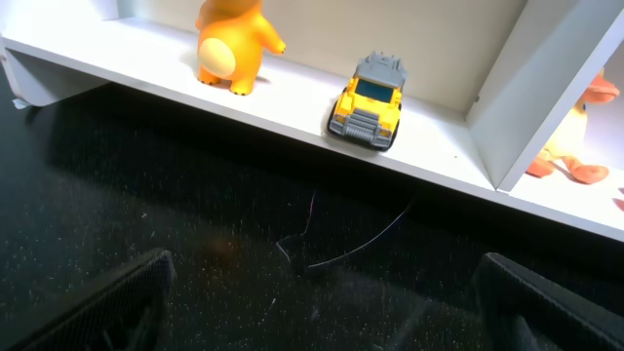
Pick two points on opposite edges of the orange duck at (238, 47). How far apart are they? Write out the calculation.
Actual span ≈ 8.7 cm
Edge pixels: (198, 47), (286, 47)
Apparent span = 286 - 198 = 88 px
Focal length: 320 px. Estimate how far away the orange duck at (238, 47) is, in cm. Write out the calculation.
Depth = focal length × actual span / apparent span = 320 × 8.7 / 88 = 31.6 cm
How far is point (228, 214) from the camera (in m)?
0.324
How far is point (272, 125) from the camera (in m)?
0.309
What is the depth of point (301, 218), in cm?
34.0
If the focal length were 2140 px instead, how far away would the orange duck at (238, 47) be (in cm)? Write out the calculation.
Depth = focal length × actual span / apparent span = 2140 × 8.7 / 88 = 211.6 cm
